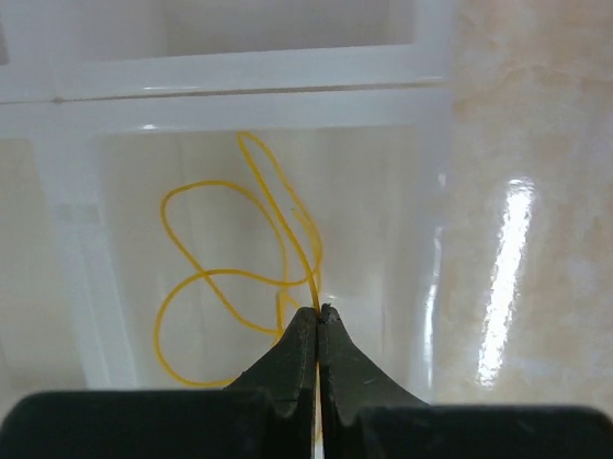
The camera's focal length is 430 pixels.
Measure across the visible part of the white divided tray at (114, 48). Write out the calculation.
Physical span: about 12.0 cm
Edges: (48, 49), (447, 49)
Span in the image = 447 - 48 = 399 px
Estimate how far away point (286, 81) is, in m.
0.127
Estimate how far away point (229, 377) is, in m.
0.248
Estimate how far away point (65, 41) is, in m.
0.134
